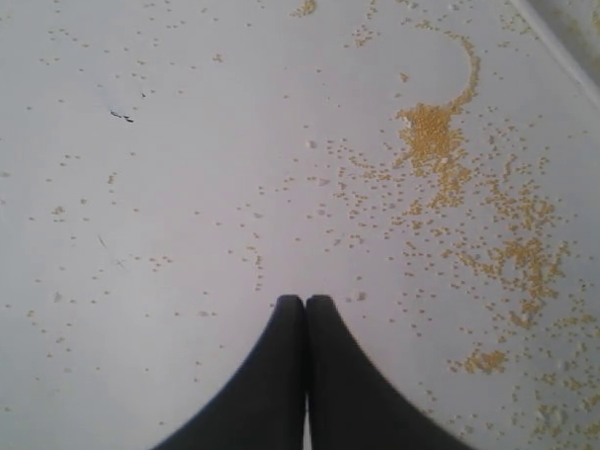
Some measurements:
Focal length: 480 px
camera range to the point at (x=1, y=375) = 0.25 meters
nearer the camera, the point at (x=287, y=306) or the point at (x=154, y=148) = the point at (x=287, y=306)
distance between the point at (x=287, y=306) and the point at (x=1, y=375) = 0.21 meters
